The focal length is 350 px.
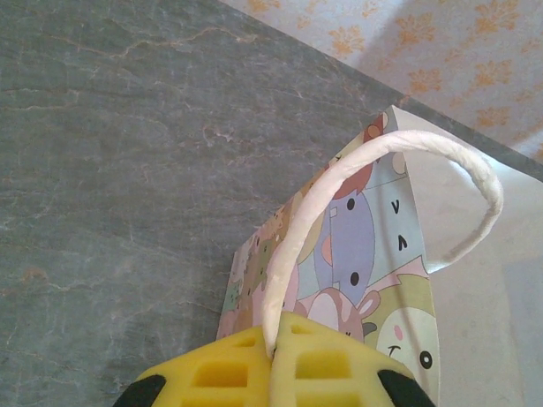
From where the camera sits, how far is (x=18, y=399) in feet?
0.898

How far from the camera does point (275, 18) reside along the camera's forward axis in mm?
512

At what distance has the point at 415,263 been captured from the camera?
0.397 feet

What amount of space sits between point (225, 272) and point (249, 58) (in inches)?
11.82

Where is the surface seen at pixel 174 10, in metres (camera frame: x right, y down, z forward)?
(-0.133, -0.264, 0.469)

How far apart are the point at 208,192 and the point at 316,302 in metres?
0.256

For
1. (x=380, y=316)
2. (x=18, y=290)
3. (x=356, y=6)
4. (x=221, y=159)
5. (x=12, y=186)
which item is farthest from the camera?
(x=356, y=6)

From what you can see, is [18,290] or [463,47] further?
[463,47]

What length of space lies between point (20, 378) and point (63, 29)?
1.209 feet

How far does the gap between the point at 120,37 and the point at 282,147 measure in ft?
0.793

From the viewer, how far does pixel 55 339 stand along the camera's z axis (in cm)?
29.5

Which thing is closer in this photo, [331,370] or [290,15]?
[331,370]

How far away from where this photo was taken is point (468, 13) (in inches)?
17.76

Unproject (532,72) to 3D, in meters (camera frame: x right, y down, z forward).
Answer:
(0.378, -0.189, 0.502)

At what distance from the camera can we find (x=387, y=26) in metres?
0.487

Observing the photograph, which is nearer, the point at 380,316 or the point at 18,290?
the point at 380,316

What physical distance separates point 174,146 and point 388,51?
0.353 m

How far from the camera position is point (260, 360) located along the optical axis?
6.8cm

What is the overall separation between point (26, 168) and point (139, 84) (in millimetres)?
155

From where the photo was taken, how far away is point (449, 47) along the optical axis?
49.4 cm

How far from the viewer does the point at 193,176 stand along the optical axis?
394 mm

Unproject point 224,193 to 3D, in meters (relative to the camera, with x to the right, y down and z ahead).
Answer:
(-0.054, -0.011, 0.400)

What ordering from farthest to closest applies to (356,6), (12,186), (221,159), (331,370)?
(356,6) → (221,159) → (12,186) → (331,370)
